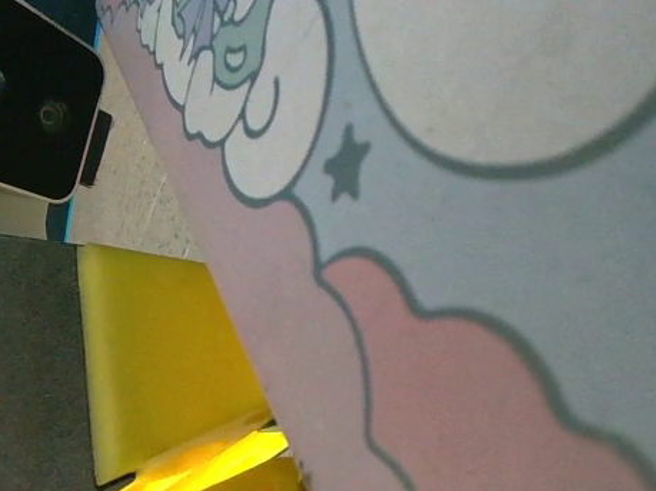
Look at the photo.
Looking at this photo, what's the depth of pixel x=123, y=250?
83 mm.
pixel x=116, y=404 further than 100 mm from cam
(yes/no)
No.
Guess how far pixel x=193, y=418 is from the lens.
78 mm.
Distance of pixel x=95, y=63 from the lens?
150 mm.
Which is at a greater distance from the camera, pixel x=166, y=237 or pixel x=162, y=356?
Pixel x=166, y=237.
